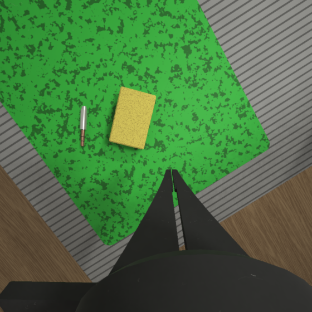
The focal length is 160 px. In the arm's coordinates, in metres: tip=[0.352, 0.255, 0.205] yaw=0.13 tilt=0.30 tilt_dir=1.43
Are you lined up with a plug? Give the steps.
Plug: at (83, 124)
Going straight down, the gripper lands at: (159, 154)
Gap right in the image: about -0.133 m
Gap up in the image: about 0.057 m
Image right, in the arm's axes = (cos(yaw), sin(yaw)) = (cos(0.13), sin(0.13)) = (0.992, 0.130)
Image up, in the arm's axes = (-sin(yaw), cos(yaw)) = (-0.130, 0.992)
Move = gap right * image right + gap up * image up = -0.133 * (0.992, 0.130) + 0.057 * (-0.130, 0.992) = (-0.139, 0.039) m
New position = tip + move = (0.352, 0.255) + (-0.139, 0.039) = (0.213, 0.294) m
Distance to move = sqrt((-0.139)^2 + 0.039^2) = 0.144 m
Lined up (within 0.02 m)? 0.144 >= 0.02, so no
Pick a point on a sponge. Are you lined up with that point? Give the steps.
Sponge: at (132, 117)
Going straight down, the gripper lands at: (159, 154)
Gap right in the image: about -0.044 m
Gap up in the image: about 0.062 m
Image right, in the arm's axes = (cos(yaw), sin(yaw)) = (cos(0.13), sin(0.13)) = (0.992, 0.130)
Image up, in the arm's axes = (-sin(yaw), cos(yaw)) = (-0.130, 0.992)
Move = gap right * image right + gap up * image up = -0.044 * (0.992, 0.130) + 0.062 * (-0.130, 0.992) = (-0.052, 0.056) m
New position = tip + move = (0.352, 0.255) + (-0.052, 0.056) = (0.300, 0.311) m
Distance to move = sqrt((-0.052)^2 + 0.056^2) = 0.076 m
Lined up (within 0.02 m)? 0.076 >= 0.02, so no
